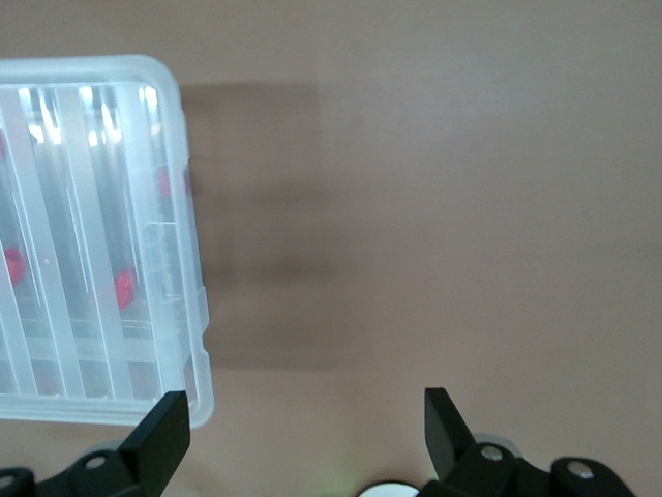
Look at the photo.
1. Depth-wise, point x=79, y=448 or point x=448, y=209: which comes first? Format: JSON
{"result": "point x=448, y=209"}
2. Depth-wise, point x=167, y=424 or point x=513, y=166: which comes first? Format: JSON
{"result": "point x=167, y=424"}
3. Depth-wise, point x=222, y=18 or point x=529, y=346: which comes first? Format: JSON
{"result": "point x=222, y=18"}
